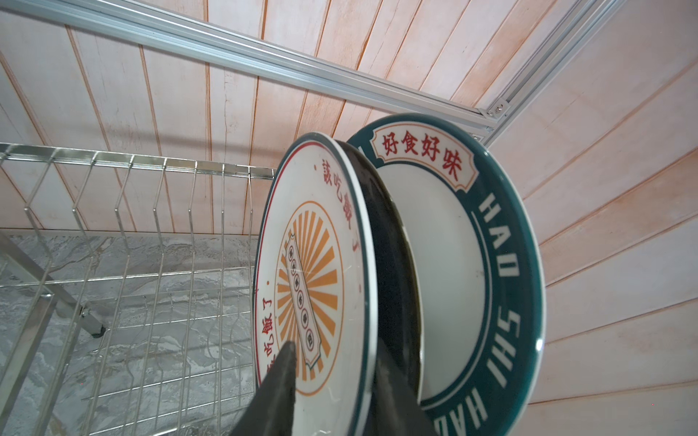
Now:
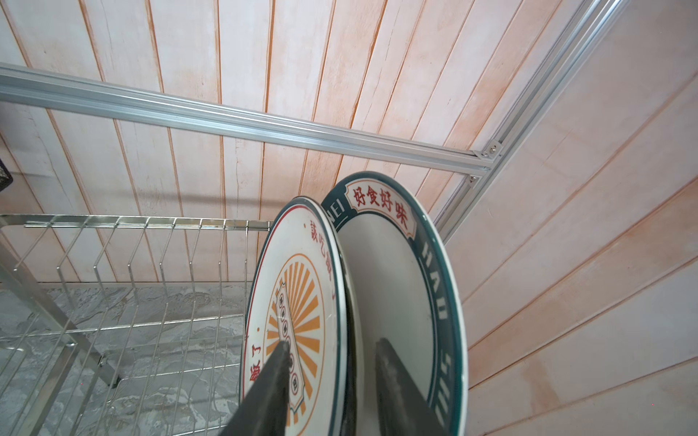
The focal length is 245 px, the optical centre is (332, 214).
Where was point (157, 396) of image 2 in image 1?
[146, 344]
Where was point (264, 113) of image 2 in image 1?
[260, 40]
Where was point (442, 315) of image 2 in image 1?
[506, 272]
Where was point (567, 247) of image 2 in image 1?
[557, 211]
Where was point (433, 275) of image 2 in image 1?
[496, 230]
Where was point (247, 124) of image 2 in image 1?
[239, 51]
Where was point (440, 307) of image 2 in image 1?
[504, 263]
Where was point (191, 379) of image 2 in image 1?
[182, 328]
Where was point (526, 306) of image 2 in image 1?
hidden
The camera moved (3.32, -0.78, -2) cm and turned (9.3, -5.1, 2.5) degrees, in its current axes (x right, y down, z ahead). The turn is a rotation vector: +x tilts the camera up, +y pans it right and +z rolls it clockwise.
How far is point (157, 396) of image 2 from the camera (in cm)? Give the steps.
Match in image 1: (146, 344)
Lens distortion: small, but non-square pixels can throw off triangulation
Depth by eye ≈ 40.0 cm
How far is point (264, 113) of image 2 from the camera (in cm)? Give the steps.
Match in image 1: (260, 40)
Lens distortion: small, but non-square pixels can throw off triangulation
Depth by eye ≈ 36.2 cm
